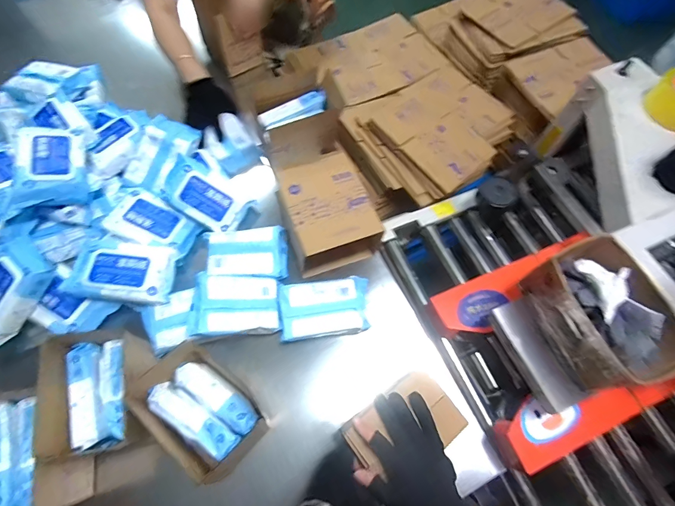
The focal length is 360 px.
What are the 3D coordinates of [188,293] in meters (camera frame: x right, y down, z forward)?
(-0.282, 0.076, 0.673)

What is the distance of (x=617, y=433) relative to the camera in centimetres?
63.6

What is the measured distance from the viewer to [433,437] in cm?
50.1

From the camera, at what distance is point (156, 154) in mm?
747

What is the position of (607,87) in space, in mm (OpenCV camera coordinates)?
(547, -336, 723)

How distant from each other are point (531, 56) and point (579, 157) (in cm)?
44.9

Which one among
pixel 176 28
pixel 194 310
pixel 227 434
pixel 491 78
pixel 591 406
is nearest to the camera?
pixel 227 434

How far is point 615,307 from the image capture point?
1.600 ft

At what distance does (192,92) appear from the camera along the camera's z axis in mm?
855

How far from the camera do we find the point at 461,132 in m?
0.881

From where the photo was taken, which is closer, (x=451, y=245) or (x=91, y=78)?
(x=451, y=245)

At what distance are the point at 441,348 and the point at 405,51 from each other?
942 millimetres

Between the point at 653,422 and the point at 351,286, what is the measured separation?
0.602m

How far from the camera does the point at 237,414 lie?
506mm

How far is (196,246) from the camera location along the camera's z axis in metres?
0.749

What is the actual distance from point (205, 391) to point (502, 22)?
1.276 m

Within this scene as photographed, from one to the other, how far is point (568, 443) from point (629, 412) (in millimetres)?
119

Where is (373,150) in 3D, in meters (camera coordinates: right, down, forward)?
(0.088, -0.249, 0.863)

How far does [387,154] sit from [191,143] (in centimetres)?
44.1

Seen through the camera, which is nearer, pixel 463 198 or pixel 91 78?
pixel 463 198

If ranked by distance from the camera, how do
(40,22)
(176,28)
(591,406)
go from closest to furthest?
1. (591,406)
2. (176,28)
3. (40,22)

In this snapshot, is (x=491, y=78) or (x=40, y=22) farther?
(x=40, y=22)

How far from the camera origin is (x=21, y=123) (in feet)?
2.400
